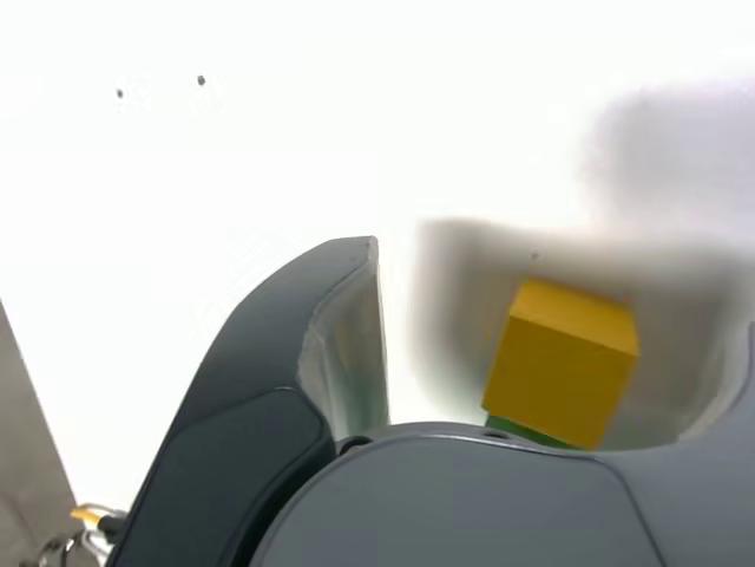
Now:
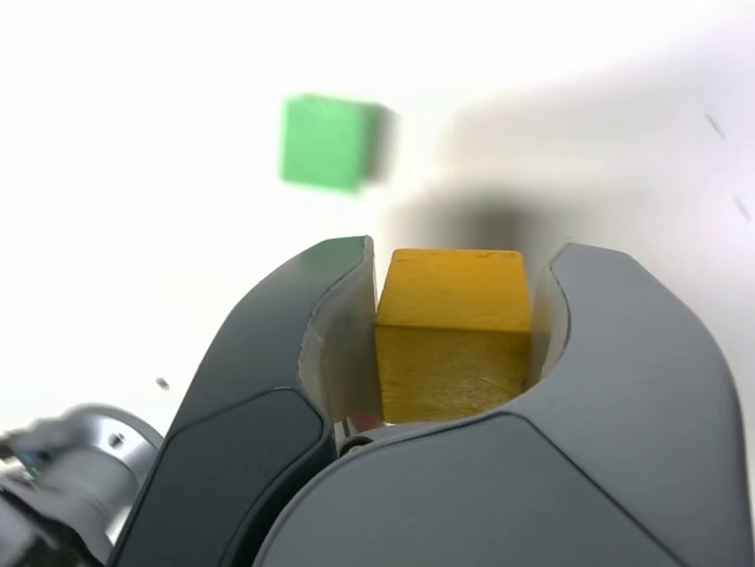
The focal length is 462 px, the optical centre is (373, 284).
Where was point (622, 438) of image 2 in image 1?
moved
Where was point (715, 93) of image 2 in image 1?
out of view
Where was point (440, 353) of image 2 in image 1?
moved
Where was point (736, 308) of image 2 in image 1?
out of view
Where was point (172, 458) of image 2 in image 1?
on the gripper
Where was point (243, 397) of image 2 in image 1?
on the gripper
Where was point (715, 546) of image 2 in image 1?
on the gripper
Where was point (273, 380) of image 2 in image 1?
on the gripper
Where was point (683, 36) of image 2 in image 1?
out of view
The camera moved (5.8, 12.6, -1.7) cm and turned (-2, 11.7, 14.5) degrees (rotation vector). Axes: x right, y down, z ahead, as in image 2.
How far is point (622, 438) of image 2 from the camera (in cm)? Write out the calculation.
In image 1: it moved, so can't triangulate
Depth ≈ 5.7 cm
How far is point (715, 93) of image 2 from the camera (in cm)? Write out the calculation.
In image 1: out of view, so can't triangulate
Depth ≈ 21.1 cm
